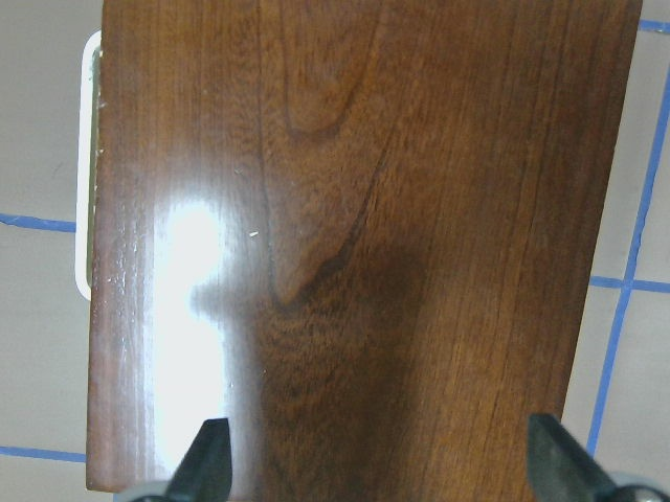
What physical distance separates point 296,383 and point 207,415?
0.052m

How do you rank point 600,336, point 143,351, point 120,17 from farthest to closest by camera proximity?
point 600,336
point 143,351
point 120,17

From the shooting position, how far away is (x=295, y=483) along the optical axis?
0.896 feet

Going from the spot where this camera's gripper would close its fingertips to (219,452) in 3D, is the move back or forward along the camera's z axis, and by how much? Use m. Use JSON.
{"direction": "back", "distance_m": 0.028}

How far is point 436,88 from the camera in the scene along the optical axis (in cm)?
24.0

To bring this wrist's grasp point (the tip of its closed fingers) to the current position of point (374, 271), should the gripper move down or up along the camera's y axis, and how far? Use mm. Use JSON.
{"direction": "up", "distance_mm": 48}

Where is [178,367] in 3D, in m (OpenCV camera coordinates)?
(-0.085, 0.061, 0.259)

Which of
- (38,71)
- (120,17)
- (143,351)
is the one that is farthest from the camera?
(38,71)

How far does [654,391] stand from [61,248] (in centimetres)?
60.9

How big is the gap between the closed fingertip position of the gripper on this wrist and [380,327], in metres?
0.101

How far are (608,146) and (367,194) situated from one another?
125 mm

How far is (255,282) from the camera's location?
0.253 m

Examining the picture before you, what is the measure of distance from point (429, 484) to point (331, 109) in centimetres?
21.3

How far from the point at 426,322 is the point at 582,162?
115 millimetres

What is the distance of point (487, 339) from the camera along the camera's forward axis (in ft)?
0.858

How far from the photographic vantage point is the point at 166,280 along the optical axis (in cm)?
25.1

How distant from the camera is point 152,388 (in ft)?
0.855

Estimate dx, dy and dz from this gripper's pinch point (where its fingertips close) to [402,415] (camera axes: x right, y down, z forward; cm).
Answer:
(2.3, 3.2, 10.7)

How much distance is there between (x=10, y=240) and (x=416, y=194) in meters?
0.405

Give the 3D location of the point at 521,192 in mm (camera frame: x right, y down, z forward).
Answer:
(95, -31, 249)

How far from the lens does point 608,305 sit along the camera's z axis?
48.4 cm

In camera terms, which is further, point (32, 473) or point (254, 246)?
point (32, 473)

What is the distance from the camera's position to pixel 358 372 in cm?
26.3

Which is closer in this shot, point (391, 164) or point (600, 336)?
point (391, 164)

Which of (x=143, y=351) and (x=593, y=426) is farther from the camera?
(x=593, y=426)

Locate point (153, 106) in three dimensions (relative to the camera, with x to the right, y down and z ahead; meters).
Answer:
(-0.090, -0.072, 0.237)

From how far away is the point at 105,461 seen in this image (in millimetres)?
267
